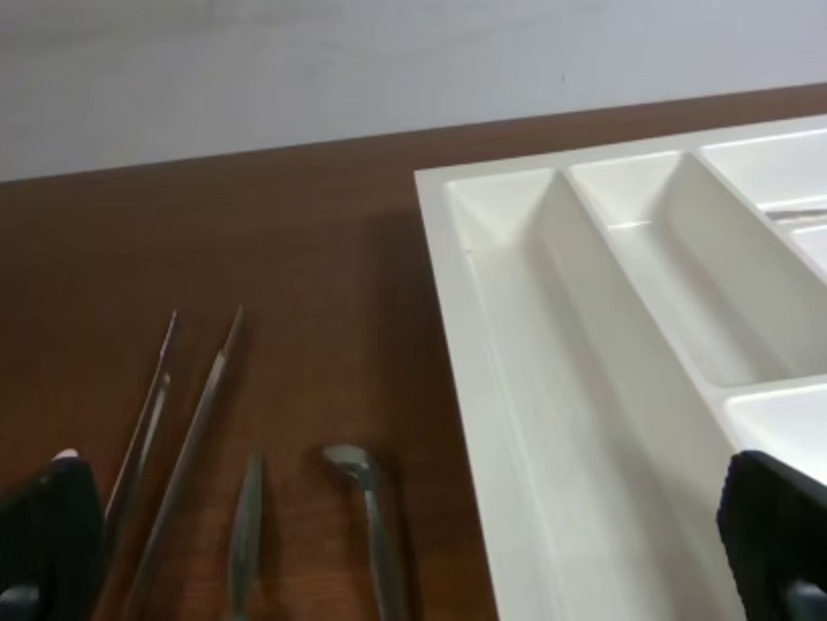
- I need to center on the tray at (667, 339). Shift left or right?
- right
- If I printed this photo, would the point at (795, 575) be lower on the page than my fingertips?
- yes
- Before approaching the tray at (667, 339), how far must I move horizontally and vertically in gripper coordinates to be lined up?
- right: 4.2 inches; down: 3.2 inches
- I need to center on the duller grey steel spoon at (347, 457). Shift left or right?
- left
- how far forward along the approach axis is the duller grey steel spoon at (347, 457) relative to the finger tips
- roughly 6.2 inches
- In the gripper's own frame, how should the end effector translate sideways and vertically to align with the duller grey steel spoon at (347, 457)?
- left: 1.2 inches; down: 5.6 inches
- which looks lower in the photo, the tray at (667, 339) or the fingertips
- the fingertips
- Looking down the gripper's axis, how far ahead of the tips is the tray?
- roughly 6.4 inches
